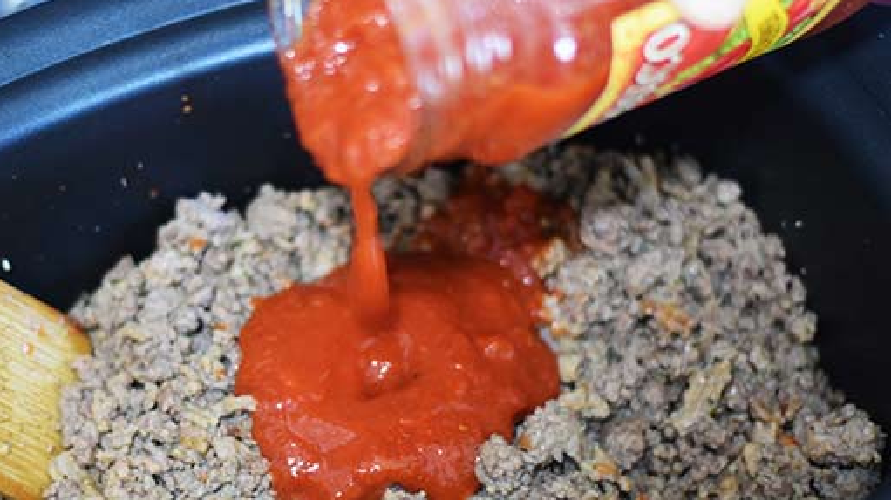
> Could you estimate how far pixel column 335, row 370 is from the camera?
1) 351 mm
2) 232 mm
3) 531 mm
3)
> What's the distance from my viewpoint to the pool of marinara sauce?
1) 531 mm
2) 264 mm
3) 131 mm
1)
> The pool of marinara sauce at column 405, row 361 and pixel column 672, row 478: distance?
1) 19 mm
2) 76 mm
3) 38 mm
2)
> How far is pixel column 890, row 337 away from pixel column 335, row 370?
1) 142 mm
2) 70 mm
1)
> How much distance separates the camera from pixel column 672, row 478?
1) 138 mm
2) 271 mm
3) 71 mm
4) 529 mm
4)
> Pixel column 890, row 337: more than 1000 mm from the lens or not?
1) No
2) Yes
1)
